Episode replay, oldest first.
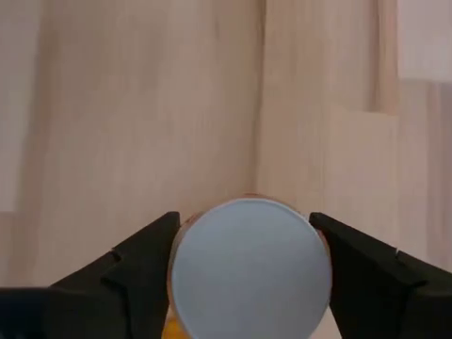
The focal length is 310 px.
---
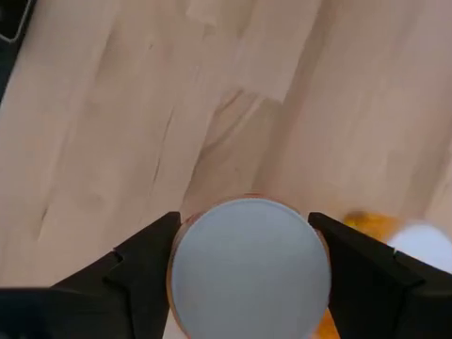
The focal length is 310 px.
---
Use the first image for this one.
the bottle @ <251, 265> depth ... 3.4 in
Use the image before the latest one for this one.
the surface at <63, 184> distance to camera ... 6.8 in
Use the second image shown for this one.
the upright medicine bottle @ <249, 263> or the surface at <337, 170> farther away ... The surface at <337, 170>
